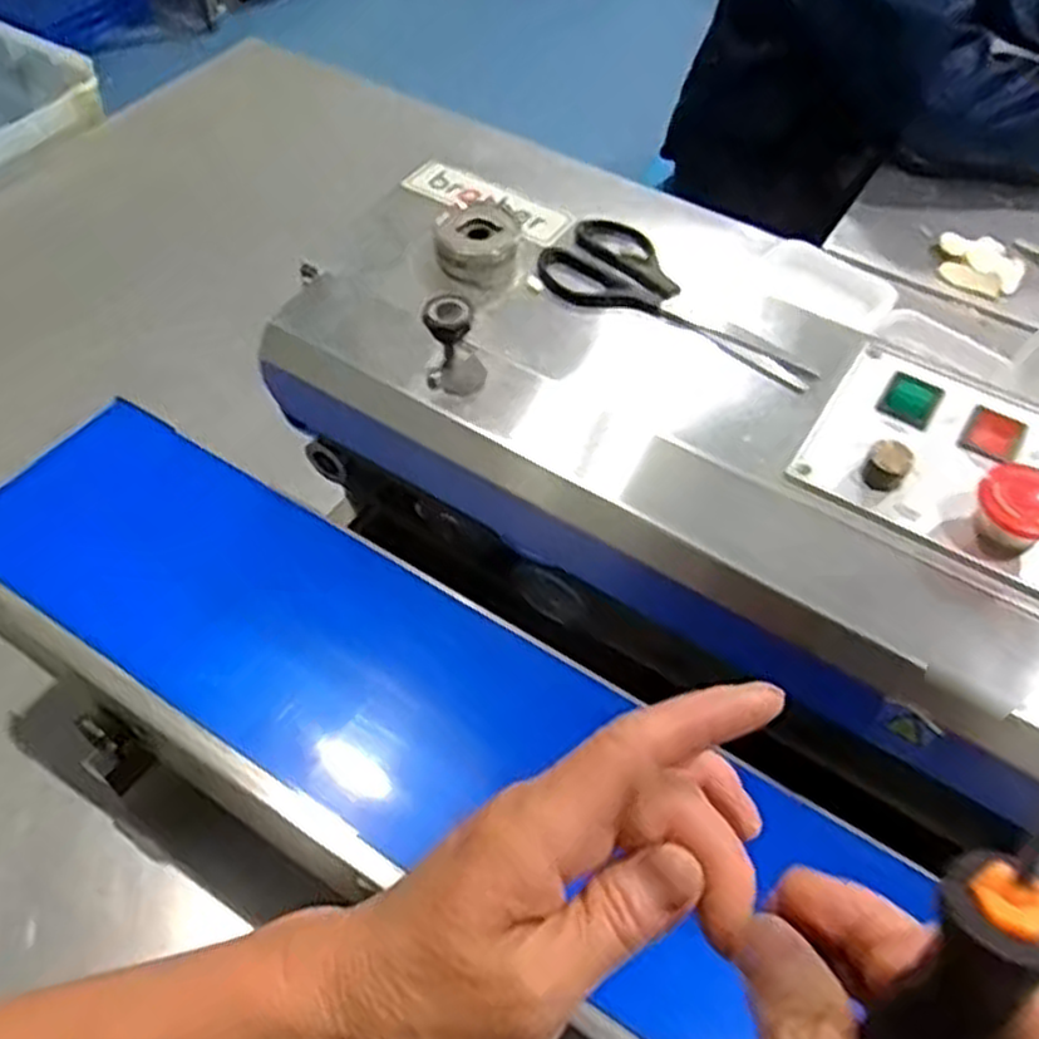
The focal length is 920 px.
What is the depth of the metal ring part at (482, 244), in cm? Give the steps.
Edge pixels: (482, 200), (483, 289)
Actual span parallel to the image plane ≈ 5.0 cm
Apparent span = √((483 − 482)² + (289 − 200)²) = 89 px
Depth = focal length × actual span ÷ apparent span = 920 × 5.0 ÷ 89 = 51.7 cm
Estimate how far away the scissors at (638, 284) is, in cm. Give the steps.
Edge pixels: (536, 265), (818, 375)
Actual span parallel to the image plane ≈ 16.8 cm
Apparent span = √((818 − 536)² + (375 − 265)²) = 303 px
Depth = focal length × actual span ÷ apparent span = 920 × 16.8 ÷ 303 = 51.0 cm
